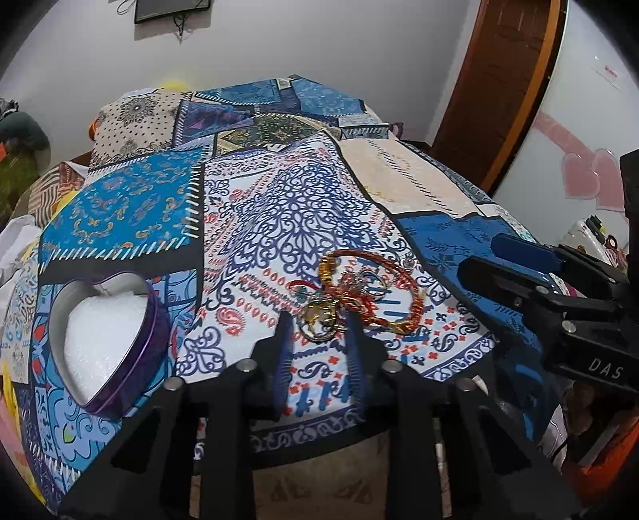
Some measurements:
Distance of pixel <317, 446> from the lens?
The camera is 7.5 cm from pixel <317, 446>.
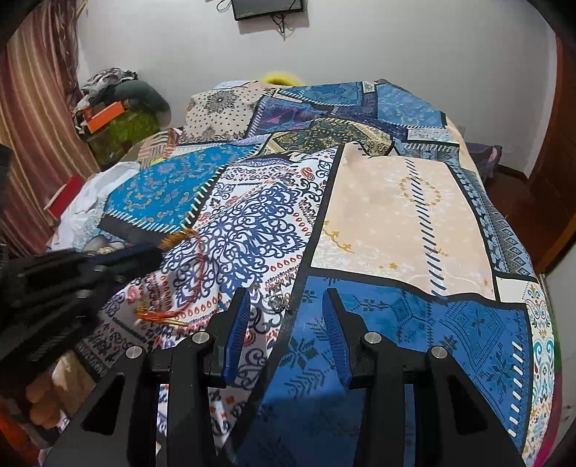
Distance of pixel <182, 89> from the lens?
The camera is 128.0 cm from pixel <182, 89>.
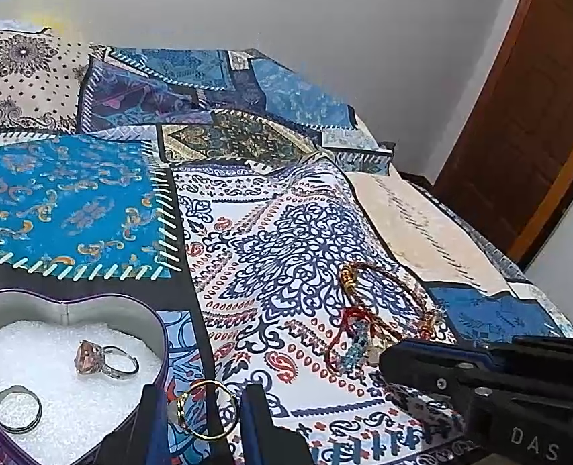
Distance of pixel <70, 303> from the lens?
The camera is 18.1 cm from pixel <70, 303>.
